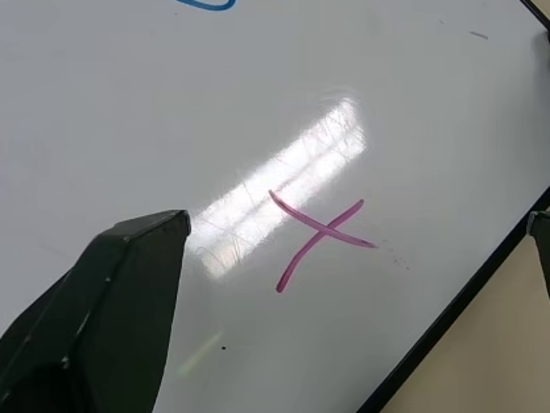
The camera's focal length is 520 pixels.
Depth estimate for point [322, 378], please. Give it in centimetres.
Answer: Around 14.3 cm.
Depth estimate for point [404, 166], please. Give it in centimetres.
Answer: Around 17.4 cm.
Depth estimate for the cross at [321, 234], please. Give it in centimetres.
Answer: Around 15.8 cm.
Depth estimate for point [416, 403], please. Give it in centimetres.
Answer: Around 14.7 cm.
